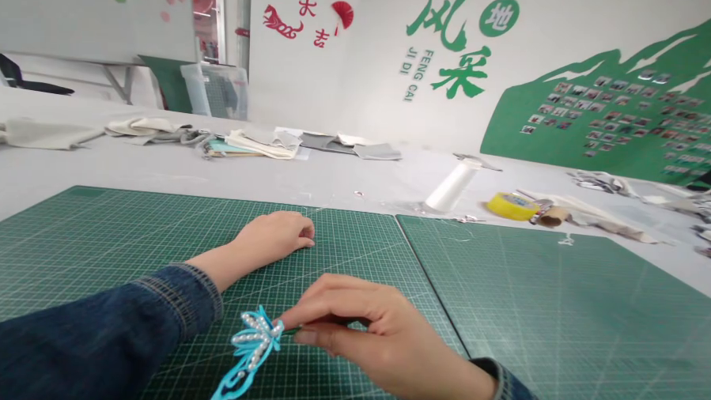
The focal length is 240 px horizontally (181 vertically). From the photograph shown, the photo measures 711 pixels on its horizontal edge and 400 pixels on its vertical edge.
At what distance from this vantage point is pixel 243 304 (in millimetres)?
276

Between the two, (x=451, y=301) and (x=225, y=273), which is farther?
(x=451, y=301)

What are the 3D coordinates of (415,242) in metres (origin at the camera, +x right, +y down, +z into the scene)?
(0.114, 0.108, 0.481)

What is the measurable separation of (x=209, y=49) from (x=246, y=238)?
3.518 meters

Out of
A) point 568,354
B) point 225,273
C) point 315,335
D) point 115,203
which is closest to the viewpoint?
point 315,335

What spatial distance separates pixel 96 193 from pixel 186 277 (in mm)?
389

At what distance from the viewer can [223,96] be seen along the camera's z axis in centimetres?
215.4

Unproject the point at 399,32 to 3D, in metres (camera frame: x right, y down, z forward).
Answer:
(0.412, -2.093, 2.370)

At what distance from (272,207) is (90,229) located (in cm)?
27.4

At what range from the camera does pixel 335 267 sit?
0.366 metres

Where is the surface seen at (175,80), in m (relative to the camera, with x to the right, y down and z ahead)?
(-1.414, -1.238, 1.813)

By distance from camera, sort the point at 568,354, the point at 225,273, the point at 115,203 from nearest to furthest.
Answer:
the point at 225,273
the point at 568,354
the point at 115,203

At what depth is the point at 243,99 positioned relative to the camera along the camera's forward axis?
255.6 centimetres

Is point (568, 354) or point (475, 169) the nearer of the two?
point (568, 354)

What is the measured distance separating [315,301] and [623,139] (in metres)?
6.437

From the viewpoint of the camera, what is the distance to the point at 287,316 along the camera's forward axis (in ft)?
0.537

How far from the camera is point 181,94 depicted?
1.928 m

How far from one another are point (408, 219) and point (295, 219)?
11.37 inches

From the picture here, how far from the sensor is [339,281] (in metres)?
0.193

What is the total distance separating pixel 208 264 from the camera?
244 mm

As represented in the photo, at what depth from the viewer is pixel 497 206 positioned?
0.718 metres

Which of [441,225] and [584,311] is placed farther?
[441,225]

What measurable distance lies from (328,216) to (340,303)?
331 mm
